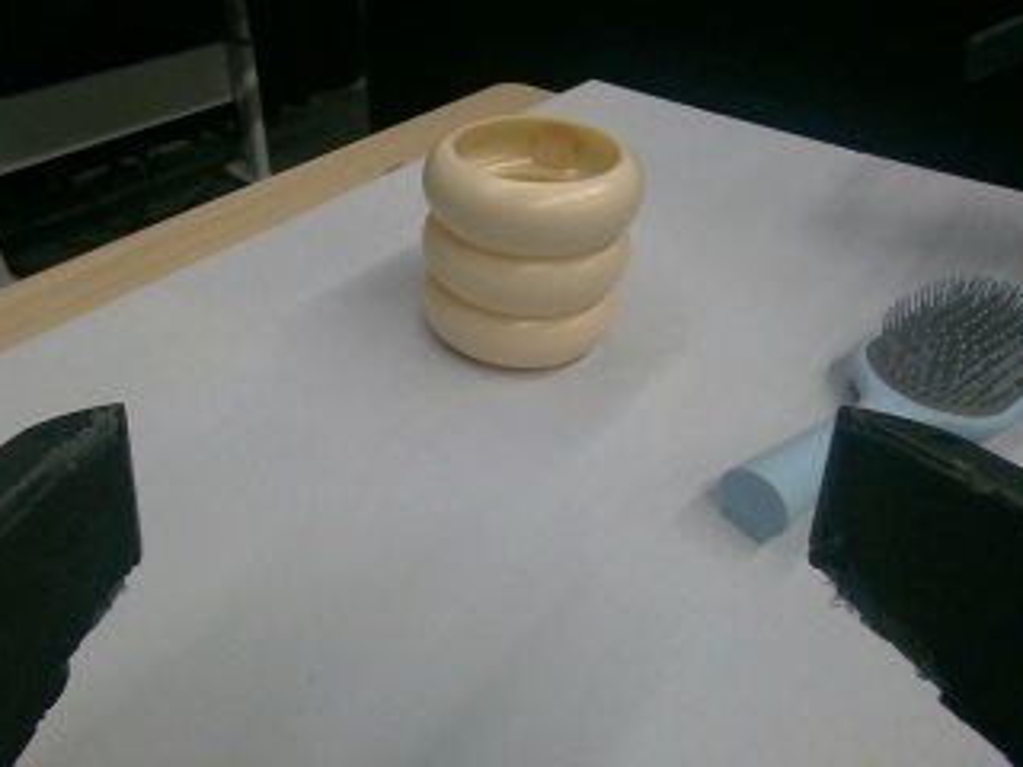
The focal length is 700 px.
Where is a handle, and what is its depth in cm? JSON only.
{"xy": [768, 487], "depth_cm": 26.5}
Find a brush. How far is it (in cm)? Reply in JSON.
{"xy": [960, 365], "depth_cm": 31.4}
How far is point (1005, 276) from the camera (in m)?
0.429
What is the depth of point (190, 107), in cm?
178.7
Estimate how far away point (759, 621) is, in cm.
25.5
